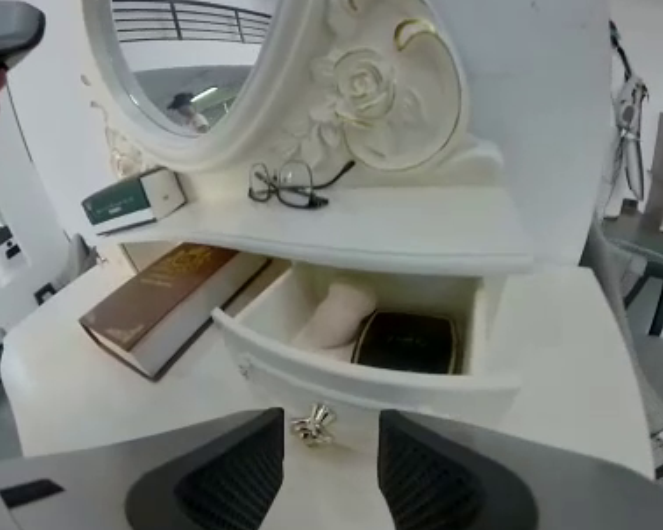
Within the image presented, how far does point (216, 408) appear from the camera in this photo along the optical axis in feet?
0.60

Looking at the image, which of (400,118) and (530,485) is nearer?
(530,485)

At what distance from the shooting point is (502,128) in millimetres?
212

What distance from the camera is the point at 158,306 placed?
0.777 ft

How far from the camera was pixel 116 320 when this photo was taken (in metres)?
0.23

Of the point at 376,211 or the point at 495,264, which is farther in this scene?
the point at 376,211

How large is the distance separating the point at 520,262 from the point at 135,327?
30.5 cm

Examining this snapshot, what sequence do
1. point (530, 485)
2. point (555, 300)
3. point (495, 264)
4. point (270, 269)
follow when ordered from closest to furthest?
point (530, 485) → point (495, 264) → point (555, 300) → point (270, 269)

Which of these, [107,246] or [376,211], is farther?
[107,246]

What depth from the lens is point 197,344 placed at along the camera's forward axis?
0.25 m

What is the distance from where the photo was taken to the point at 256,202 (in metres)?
0.31

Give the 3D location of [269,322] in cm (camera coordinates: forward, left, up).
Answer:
(19.5, 4.7, -4.3)

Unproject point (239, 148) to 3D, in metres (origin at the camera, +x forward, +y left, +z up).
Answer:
(0.309, 0.115, 0.147)

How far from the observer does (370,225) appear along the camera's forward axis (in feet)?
0.63

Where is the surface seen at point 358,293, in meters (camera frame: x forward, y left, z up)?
(0.207, -0.021, -0.023)

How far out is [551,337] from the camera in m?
0.18

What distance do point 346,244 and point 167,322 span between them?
186 millimetres

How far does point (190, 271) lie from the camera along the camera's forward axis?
29.1 cm

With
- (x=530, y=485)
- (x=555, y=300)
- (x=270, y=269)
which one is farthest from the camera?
(x=270, y=269)

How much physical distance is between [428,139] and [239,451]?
25.5cm

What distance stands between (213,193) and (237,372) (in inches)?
11.76

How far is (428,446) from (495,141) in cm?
26.5
